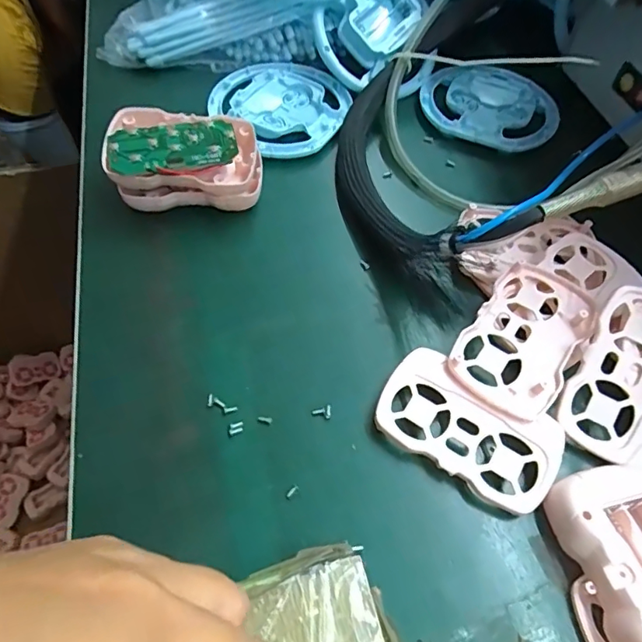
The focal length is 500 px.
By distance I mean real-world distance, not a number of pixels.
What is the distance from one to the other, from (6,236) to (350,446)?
0.727 metres

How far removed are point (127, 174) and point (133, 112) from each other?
51mm

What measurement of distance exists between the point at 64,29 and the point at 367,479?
0.879 meters

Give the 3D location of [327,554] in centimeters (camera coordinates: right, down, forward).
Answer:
(0.3, 9.5, 20.4)

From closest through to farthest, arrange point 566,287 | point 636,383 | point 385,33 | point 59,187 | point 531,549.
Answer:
1. point 531,549
2. point 636,383
3. point 566,287
4. point 385,33
5. point 59,187

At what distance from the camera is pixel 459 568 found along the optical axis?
0.739 feet

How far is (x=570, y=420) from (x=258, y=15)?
0.391 meters

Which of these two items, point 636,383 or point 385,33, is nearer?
point 636,383

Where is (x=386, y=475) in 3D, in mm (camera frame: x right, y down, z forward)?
(32, 76, 247)

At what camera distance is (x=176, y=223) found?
1.066 feet

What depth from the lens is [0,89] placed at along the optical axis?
2.738ft

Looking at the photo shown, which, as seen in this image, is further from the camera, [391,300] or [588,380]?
[391,300]

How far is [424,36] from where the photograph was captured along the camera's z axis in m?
0.378

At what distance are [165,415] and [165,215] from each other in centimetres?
14.0

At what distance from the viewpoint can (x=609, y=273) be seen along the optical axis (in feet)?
0.959

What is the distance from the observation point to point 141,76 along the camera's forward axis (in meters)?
0.414

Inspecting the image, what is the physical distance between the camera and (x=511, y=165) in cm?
38.6

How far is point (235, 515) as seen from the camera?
9.05 inches

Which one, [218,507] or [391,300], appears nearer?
[218,507]

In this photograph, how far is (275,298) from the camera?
291 millimetres

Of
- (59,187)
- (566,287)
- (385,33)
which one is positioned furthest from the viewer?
(59,187)

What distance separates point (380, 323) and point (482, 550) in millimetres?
127

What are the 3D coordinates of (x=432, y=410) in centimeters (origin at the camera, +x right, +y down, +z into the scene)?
(5.6, 4.5, 25.3)
